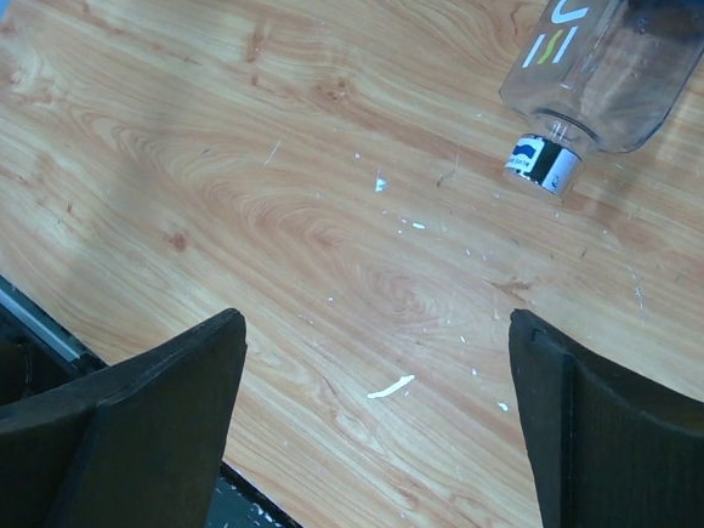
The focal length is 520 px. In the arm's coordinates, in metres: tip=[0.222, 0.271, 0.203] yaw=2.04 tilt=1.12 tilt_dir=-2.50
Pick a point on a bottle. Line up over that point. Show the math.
Bottle: at (631, 18)
Spot straight below the gripper: (489, 351)
Offset right in the picture: about 0.085 m
Offset up in the picture: about 0.135 m
Picture right, in the arm's axes = (cos(yaw), sin(yaw)) = (cos(2.04), sin(2.04)) = (-0.452, 0.892)
Picture up, in the arm's axes = (-sin(yaw), cos(yaw)) = (-0.892, -0.452)
Move = offset right * picture right + offset up * picture up = 0.085 * (-0.452, 0.892) + 0.135 * (-0.892, -0.452) = (-0.159, 0.015) m
Target = tip + move = (0.222, 0.271) + (-0.159, 0.015) = (0.063, 0.286) m
Distance to move = sqrt((-0.159)^2 + 0.015^2) = 0.160 m
Lined up already (within 0.02 m)? 0.160 >= 0.02, so no
